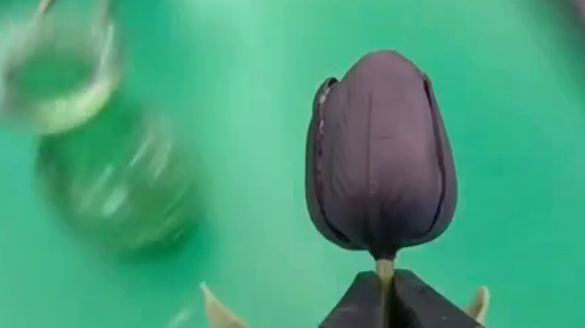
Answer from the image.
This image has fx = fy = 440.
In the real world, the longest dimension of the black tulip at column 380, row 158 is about 5.4 centimetres.
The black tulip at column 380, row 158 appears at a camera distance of 10.1 centimetres.
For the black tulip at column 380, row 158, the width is 3.6 centimetres.
